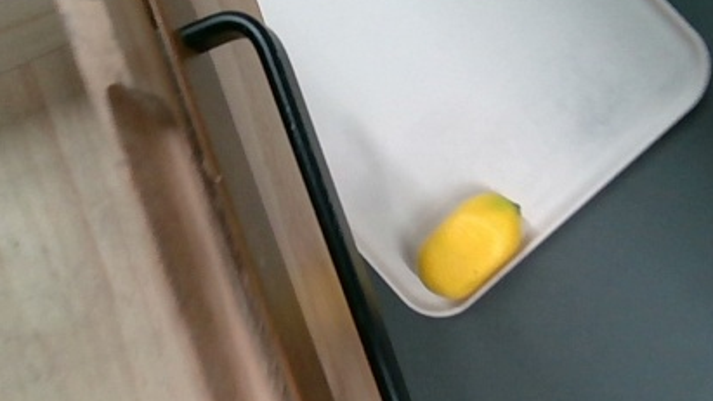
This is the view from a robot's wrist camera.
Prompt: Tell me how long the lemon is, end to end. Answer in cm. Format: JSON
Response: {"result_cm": 7.9}

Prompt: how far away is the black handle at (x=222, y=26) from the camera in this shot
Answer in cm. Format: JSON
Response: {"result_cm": 20.9}

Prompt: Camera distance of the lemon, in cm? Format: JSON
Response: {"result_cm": 44.0}

